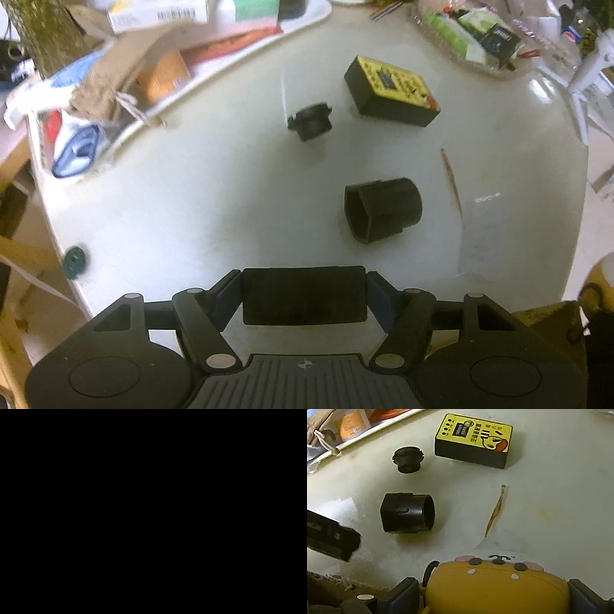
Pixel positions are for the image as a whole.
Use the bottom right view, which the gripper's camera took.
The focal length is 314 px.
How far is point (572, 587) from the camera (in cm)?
11.7
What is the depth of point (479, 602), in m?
0.11
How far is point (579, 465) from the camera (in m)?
0.35
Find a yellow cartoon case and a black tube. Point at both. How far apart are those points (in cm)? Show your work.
Yellow cartoon case: pixel (494, 610), depth ≈ 10.6 cm
Black tube: pixel (408, 512), depth ≈ 30.2 cm
Gap in the image plane ≈ 9.0 cm
Depth gap = 30.2 - 10.6 = 19.6 cm
Straight-line distance = √(gap in the image plane² + depth gap²) = √(9.0² + 19.6²) = 21.6 cm
